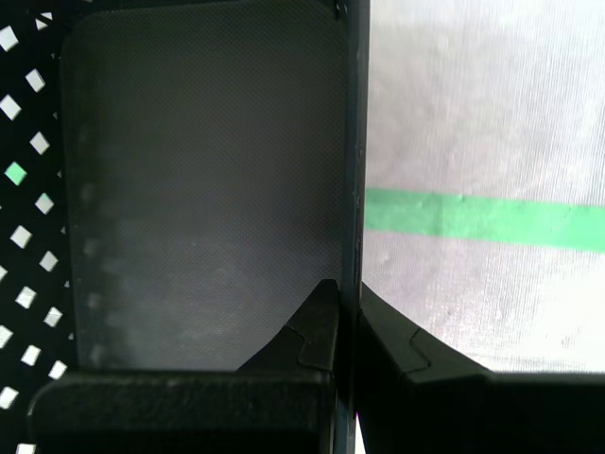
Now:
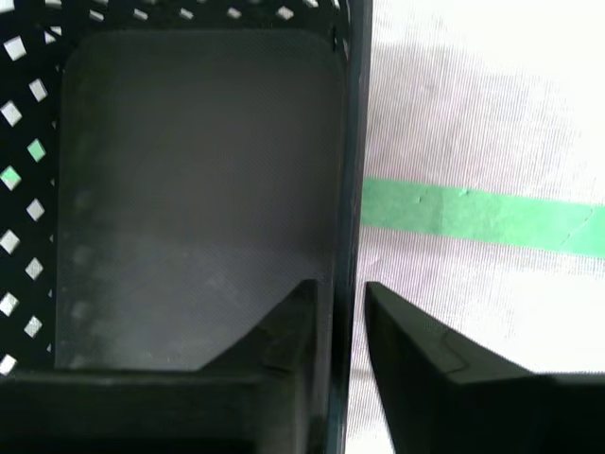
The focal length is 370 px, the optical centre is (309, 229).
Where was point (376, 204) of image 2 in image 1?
[384, 211]
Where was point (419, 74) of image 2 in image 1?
[417, 97]
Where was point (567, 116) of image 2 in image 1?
[547, 129]
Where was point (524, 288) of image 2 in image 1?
[514, 279]
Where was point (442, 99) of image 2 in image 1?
[438, 118]
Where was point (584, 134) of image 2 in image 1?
[562, 144]
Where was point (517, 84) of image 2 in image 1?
[503, 103]
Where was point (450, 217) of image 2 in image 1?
[448, 220]
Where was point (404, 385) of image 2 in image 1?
on the gripper
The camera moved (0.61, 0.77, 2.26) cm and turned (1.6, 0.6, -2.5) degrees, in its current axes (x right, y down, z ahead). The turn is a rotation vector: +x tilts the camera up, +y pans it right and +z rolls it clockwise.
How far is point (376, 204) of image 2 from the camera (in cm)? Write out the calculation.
Same point in image 1: (384, 211)
Lens distortion: small
Corrected for the turn = (384, 211) rotated by (-1.6, -0.6, 2.5) degrees = (380, 225)
Parallax in y = 225 − 204 = 21 px
Pixels from centre = 225 − 229 = -4 px
Depth = (focal length × move down − pixels from centre × move ahead) ÷ parallax = (370 × 0.77 − (-4) × 2.26) ÷ 21 = (284.9 − (-9.04)) ÷ 21 = 293.94 ÷ 21 = 14.0 cm
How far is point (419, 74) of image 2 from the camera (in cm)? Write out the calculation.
Same point in image 1: (417, 97)
Lens distortion: small
Corrected for the turn = (417, 97) rotated by (-1.6, -0.6, 2.5) degrees = (417, 114)
Parallax in y = 114 − 74 = 40 px
Pixels from centre = 114 − 229 = -115 px
Depth = (focal length × move down − pixels from centre × move ahead) ÷ parallax = (370 × 0.77 − (-115) × 2.26) ÷ 40 = (284.9 − (-259.9)) ÷ 40 = 544.8 ÷ 40 = 13.6 cm
